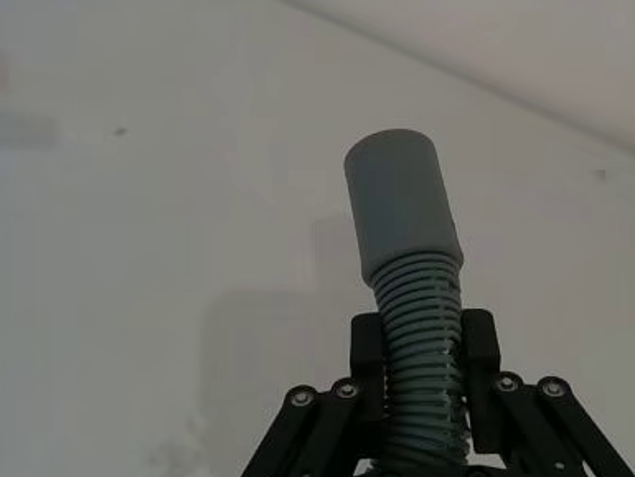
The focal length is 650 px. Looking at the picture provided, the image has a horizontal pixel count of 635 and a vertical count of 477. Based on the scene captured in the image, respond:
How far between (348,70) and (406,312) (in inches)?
9.19

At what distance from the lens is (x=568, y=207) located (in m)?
0.320

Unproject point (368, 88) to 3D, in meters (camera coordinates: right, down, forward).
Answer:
(0.029, -0.084, 0.357)

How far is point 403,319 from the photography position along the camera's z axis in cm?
15.9

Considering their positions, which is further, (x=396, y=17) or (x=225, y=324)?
(x=396, y=17)

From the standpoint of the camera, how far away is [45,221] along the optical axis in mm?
292

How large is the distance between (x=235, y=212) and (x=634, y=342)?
0.626 feet

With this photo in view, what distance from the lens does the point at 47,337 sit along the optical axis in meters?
0.263

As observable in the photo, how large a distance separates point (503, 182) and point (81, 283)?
0.202 m

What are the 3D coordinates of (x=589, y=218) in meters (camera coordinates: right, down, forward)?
(0.139, -0.010, 0.317)

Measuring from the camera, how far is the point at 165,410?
0.250 meters

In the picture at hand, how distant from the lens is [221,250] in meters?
0.290

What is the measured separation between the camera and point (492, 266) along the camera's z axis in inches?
11.68

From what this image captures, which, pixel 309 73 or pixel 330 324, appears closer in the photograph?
pixel 330 324

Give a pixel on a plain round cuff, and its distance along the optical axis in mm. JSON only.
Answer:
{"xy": [399, 198], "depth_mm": 166}

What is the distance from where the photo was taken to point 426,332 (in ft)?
0.513

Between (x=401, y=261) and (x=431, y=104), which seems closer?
(x=401, y=261)

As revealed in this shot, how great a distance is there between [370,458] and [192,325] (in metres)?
0.135
